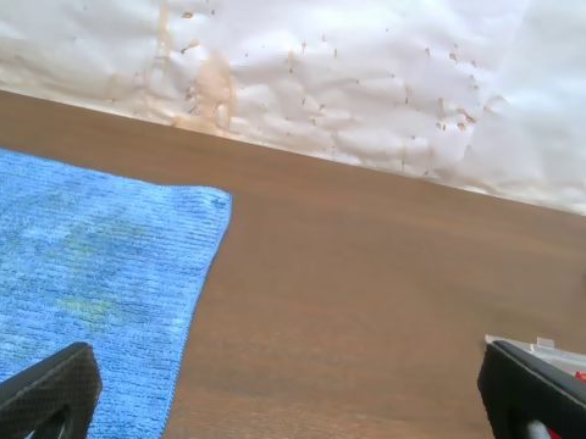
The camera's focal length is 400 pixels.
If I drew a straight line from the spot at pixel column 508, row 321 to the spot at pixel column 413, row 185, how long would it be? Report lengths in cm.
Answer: Roughly 26.1 centimeters.
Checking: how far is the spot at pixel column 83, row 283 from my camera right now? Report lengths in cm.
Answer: 30.5 centimeters from the camera.
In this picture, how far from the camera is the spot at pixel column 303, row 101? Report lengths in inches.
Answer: Around 22.7 inches.
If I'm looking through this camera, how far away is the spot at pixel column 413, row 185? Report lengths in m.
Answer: Roughly 0.601 meters from the viewpoint.
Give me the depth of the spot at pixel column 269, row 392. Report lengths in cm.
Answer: Looks like 26.9 centimeters.
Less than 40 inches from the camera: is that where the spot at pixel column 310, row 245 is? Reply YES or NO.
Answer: YES.
